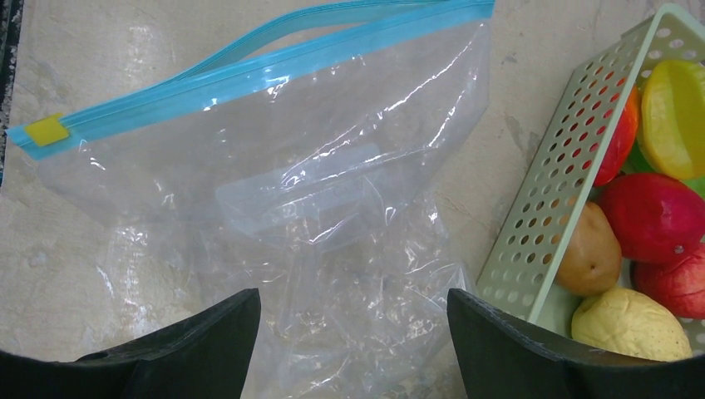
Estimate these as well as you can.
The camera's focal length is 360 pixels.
Find the pale green basket at pixel x=517, y=287 in the image. Is the bag at pixel x=255, y=166 to the right or left of it? Answer: left
Starting from the bag at pixel x=255, y=166, which way in the image do you go to reach the pale green basket at pixel x=517, y=287: up or down? Answer: down
